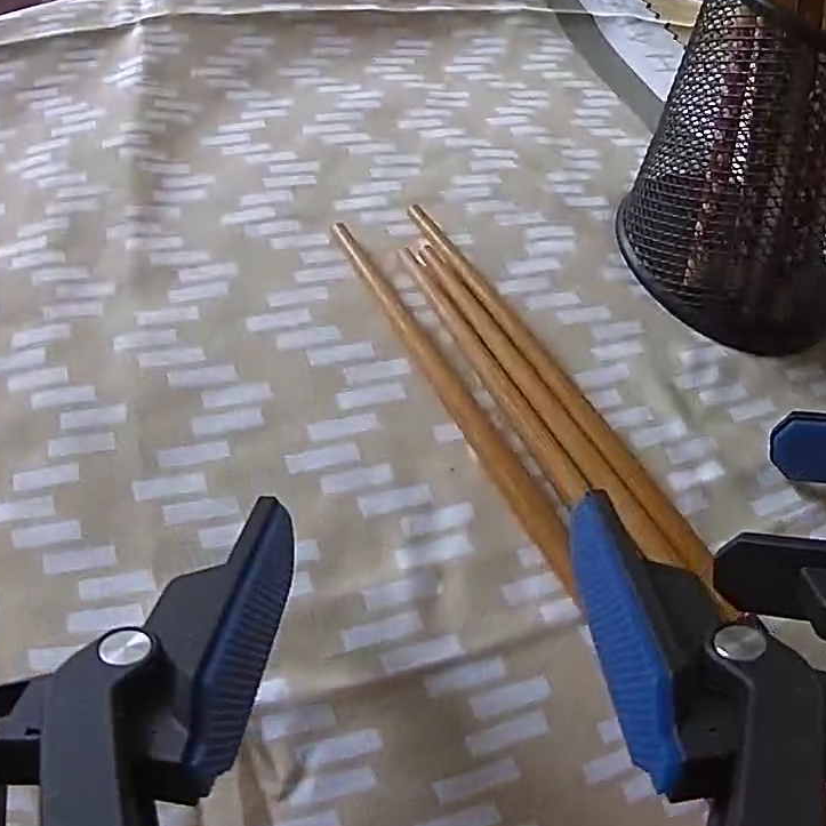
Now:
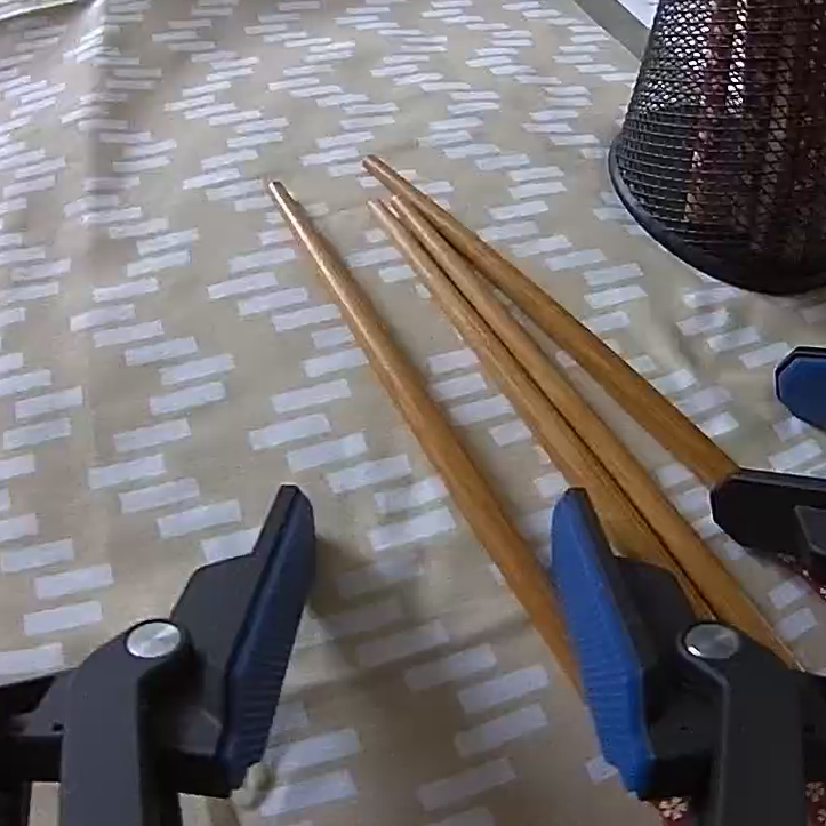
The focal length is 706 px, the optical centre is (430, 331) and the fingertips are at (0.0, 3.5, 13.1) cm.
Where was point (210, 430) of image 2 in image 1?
[249, 452]
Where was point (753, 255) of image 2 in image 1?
[744, 318]
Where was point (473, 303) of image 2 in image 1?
[492, 350]
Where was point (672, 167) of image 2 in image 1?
[676, 234]
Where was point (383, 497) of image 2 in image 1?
[408, 521]
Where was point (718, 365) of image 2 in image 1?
[708, 417]
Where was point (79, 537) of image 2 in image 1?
[122, 544]
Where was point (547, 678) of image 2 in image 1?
[550, 688]
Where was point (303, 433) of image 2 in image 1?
[335, 460]
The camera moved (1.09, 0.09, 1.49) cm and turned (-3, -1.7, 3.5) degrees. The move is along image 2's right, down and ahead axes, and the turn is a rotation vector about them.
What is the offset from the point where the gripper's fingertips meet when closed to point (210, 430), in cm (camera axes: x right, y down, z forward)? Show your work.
Same point in image 1: (249, 452)
Lens distortion: small
With the camera's turn undone = (249, 452) rotated by (3, 1.7, -3.5) degrees = (279, 424)
Parallax in x = 279 − 210 = 69 px
Pixels from centre = 279 − 430 = -151 px
Depth = (focal length × move right − pixels from centre × move ahead) / parallax = (706 × 1.09 − (-151) × 1.49) / 69 = (769.54 − (-224.99)) / 69 = 994.53 / 69 = 14.4 cm
Right of the camera ≈ -4.7 cm
Down from the camera ≈ 2.1 cm
From the fingertips = (right, down, depth) − fingertips = (-4.7, 2.1, 14.4) − (0.0, 3.5, 13.1) = (-4.7, -1.4, 1.3) cm
Between the fingers? no
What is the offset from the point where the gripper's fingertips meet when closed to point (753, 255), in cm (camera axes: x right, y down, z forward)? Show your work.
Same point in image 1: (744, 318)
Lens distortion: noticeable, but triangulation still works here
With the camera's turn undone = (744, 318) rotated by (3, 1.7, -3.5) degrees = (768, 260)
Parallax in x = 768 − 753 = 15 px
Pixels from centre = 768 − 430 = 338 px
Depth = (focal length × move right − pixels from centre × move ahead) / parallax = (706 × 1.09 − 338 × 1.49) / 15 = (769.54 − 503.62) / 15 = 265.92 / 15 = 17.7 cm
Right of the camera ≈ 8.8 cm
Down from the camera ≈ -2.1 cm
From the fingertips = (right, down, depth) − fingertips = (8.8, -2.1, 17.7) − (0.0, 3.5, 13.1) = (8.8, -5.6, 4.6) cm
Between the fingers? no
